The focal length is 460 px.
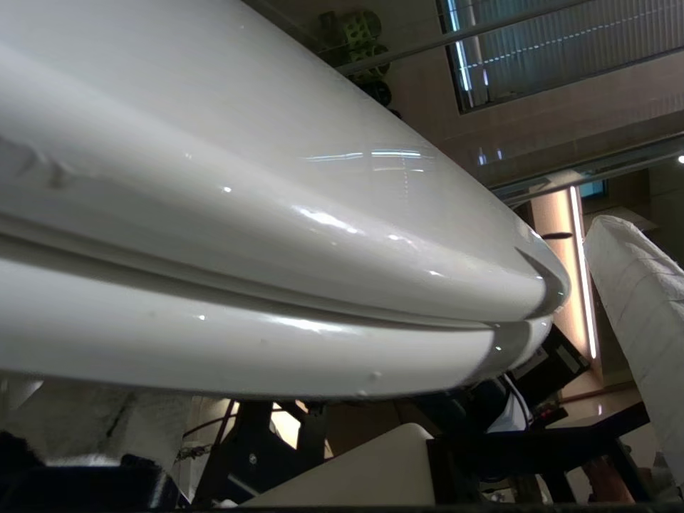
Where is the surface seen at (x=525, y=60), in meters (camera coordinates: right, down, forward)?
(0.586, -0.624, 1.438)

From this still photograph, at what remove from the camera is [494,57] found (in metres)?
1.447

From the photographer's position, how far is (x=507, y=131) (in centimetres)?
150.1

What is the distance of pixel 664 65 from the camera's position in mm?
1386

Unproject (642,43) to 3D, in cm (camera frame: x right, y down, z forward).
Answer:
(93.6, -66.3, 137.9)

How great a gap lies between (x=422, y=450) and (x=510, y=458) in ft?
0.206

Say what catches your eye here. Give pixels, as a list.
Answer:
- lid [192, 199]

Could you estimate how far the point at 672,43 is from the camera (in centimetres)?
137.0

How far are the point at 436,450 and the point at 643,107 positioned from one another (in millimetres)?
1553

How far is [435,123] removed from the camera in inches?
60.10

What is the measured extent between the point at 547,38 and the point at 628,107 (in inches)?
13.68

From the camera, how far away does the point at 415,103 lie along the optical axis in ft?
4.971

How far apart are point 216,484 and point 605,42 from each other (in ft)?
5.270

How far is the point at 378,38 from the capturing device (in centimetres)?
142.9

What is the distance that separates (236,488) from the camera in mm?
464
